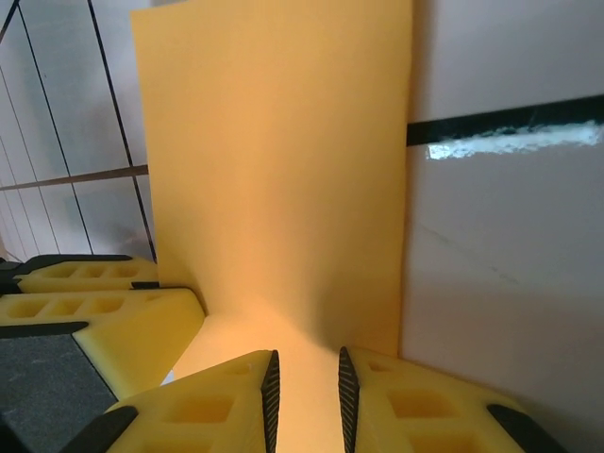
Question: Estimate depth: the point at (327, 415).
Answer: Approximately 0.107 meters.

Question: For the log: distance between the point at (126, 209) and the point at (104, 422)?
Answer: Somewhere around 0.133 meters.

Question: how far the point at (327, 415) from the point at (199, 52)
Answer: It's about 0.107 meters.

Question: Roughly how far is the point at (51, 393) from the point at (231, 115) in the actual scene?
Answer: My estimate is 0.097 meters.

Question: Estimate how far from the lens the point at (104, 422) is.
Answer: It's roughly 0.060 meters from the lens.

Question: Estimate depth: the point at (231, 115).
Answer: 0.097 meters or so.

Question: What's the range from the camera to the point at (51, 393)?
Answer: I'd estimate 0.109 meters.

